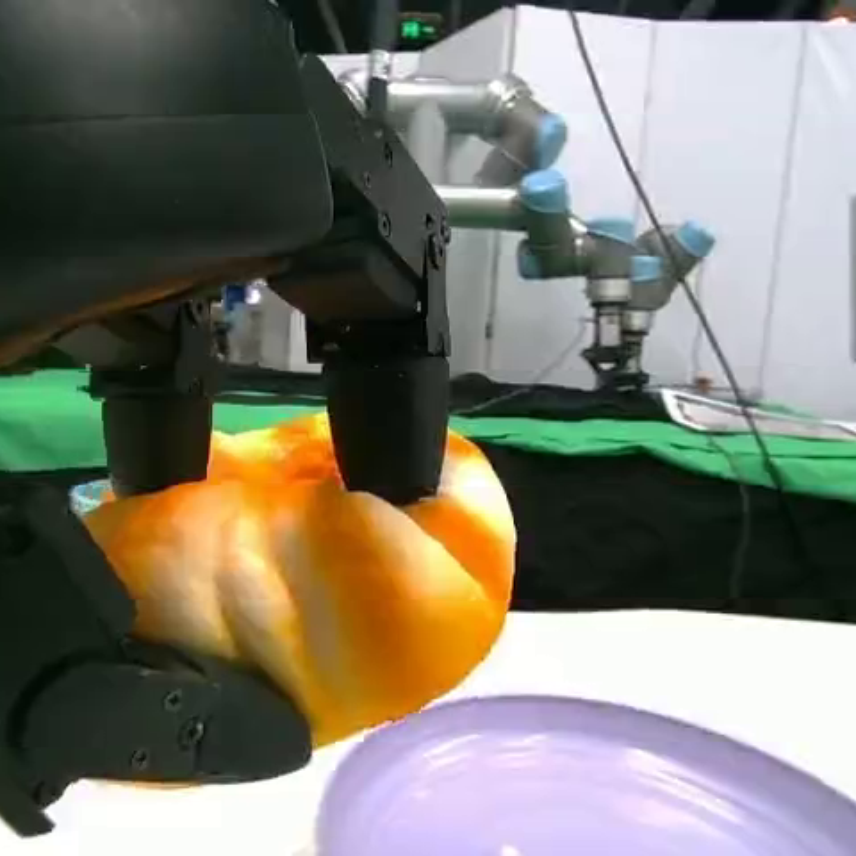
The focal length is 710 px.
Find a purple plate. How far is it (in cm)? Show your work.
Pixel: (605, 792)
Edge pixels: (332, 774), (810, 774)
Span in pixels = 810 - 332 = 478 px
Actual span ≈ 18.2 cm
Distance from the camera = focal length * actual span / span in pixels = 710 * 18.2 / 478 = 27.0 cm
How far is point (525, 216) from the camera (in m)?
1.146
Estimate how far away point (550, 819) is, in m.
0.270
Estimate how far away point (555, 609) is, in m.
0.747
